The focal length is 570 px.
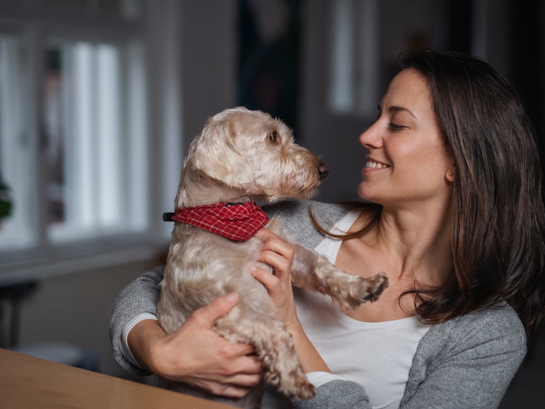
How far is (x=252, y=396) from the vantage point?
1.41 metres

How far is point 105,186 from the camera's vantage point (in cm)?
438

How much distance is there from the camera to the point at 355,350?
1447 mm

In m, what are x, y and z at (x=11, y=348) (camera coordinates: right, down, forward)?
(-1.47, 0.81, 3.21)

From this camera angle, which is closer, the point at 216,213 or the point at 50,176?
the point at 216,213

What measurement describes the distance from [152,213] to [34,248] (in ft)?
3.32

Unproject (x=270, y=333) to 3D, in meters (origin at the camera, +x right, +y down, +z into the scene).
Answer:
(0.00, 0.28, 1.24)

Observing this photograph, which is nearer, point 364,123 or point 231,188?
point 231,188

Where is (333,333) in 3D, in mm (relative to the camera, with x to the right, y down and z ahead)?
(158, 336, 1489)

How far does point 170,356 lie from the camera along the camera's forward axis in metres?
1.16

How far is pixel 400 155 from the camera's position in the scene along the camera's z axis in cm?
143

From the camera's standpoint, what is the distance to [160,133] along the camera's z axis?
450cm

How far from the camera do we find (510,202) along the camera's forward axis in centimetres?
144

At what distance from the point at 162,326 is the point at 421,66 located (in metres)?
0.92

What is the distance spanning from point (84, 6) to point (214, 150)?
299 cm

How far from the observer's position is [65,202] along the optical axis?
406 centimetres

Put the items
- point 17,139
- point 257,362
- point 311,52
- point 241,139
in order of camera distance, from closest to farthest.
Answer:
point 257,362 → point 241,139 → point 17,139 → point 311,52

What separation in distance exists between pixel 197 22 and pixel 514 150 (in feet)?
11.7

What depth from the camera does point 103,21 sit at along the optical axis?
402 cm

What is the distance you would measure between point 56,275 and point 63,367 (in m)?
2.81

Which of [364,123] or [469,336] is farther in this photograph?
[364,123]

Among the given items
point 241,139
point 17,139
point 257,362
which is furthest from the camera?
point 17,139

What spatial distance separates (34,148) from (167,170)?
3.63 feet
